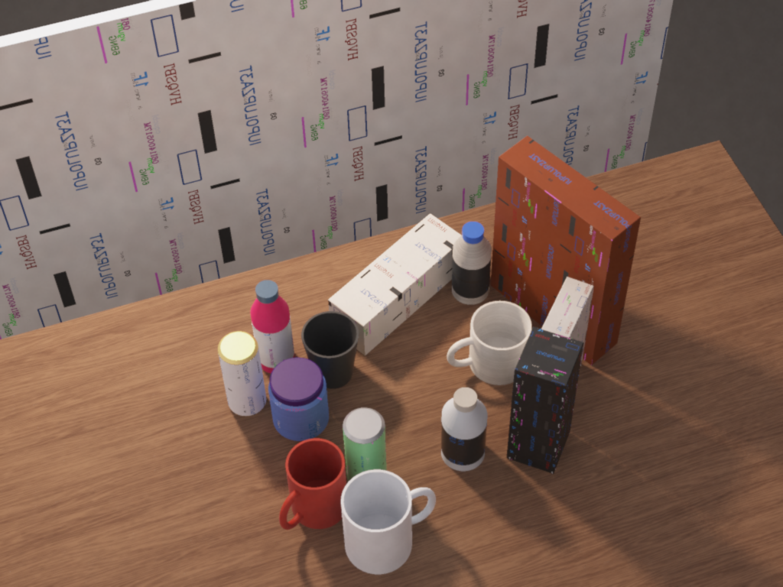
**Question:** Compute the norm of the vector from pixel 424,266 to the bottle located at 271,325. Give it in metres.
**Answer:** 0.25

**Question:** Figure out the depth difference between pixel 213,268 and the closer jar located at 298,399
Give it in metres.
**Answer:** 0.58

**Question:** Of the two, pixel 777,193 and pixel 424,266, which one is farther back?
**Answer:** pixel 777,193

**Question:** how far the jar located at 298,399 from the box located at 544,399
Give it in metres.
**Answer:** 0.32

**Question:** Compared with pixel 255,264, is the box located at 544,399 closer to the camera? Answer yes or no.
**Answer:** Yes

**Question:** How far do you reckon pixel 213,268 is from pixel 311,358 in metres?
**Answer:** 0.56

**Question:** What depth does the camera see the bottle located at 271,325 at in metres?
**Answer:** 1.95

**Question:** depth from camera for pixel 370,561
Give it in metres.
**Answer:** 1.83

